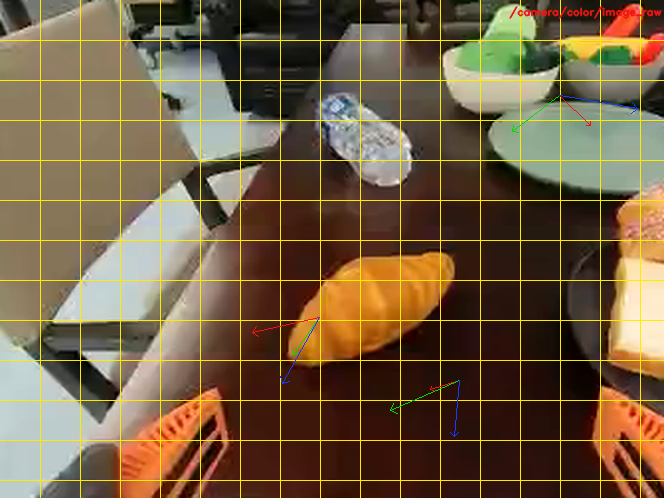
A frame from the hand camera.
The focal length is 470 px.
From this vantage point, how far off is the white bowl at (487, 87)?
630 mm.
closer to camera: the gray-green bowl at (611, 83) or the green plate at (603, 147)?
The green plate.
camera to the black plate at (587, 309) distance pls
322 mm.
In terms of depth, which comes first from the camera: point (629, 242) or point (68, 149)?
Point (629, 242).
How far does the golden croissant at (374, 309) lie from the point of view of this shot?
307 mm.
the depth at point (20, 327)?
602 mm.
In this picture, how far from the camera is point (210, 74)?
3670 mm.
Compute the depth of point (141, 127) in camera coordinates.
795 mm.
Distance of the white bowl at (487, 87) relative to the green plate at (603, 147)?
172 mm.
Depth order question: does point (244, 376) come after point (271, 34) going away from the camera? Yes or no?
No.
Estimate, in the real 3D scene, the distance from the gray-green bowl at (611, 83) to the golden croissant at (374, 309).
554 mm.
